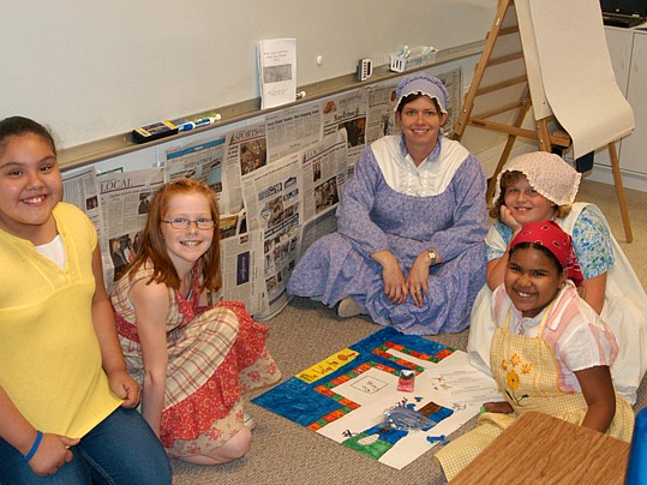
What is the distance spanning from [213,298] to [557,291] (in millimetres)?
1196

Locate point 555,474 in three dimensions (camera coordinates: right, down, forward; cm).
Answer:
(31, 31, 122)

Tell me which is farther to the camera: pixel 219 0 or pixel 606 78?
pixel 606 78

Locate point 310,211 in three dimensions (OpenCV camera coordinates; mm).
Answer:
(-47, -110, 3316)

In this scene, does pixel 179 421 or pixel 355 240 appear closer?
pixel 179 421

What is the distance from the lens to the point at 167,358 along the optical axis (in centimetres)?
230

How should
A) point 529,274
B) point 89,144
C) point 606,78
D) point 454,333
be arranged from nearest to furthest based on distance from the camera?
point 529,274, point 89,144, point 454,333, point 606,78

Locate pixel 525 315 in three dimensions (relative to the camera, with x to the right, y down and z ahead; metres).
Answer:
(0.47, 0.17, 2.14)

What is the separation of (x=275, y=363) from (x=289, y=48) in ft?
3.34

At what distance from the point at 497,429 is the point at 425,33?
6.48ft

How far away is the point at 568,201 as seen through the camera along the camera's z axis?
2.63m

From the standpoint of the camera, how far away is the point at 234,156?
2.90 m

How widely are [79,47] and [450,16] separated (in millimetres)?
1907

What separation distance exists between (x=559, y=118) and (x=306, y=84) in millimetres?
1011

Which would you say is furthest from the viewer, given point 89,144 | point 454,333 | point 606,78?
point 606,78

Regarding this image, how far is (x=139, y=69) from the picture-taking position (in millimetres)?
2540

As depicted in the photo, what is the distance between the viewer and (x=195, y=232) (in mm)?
2280

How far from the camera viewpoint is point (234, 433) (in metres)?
2.34

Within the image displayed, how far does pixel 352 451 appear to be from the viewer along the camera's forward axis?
2.41m

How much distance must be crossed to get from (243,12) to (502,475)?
6.44 feet

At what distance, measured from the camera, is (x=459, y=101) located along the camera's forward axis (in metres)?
3.97

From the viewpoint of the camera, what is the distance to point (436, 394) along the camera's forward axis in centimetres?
269

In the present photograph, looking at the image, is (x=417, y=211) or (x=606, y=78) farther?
(x=606, y=78)
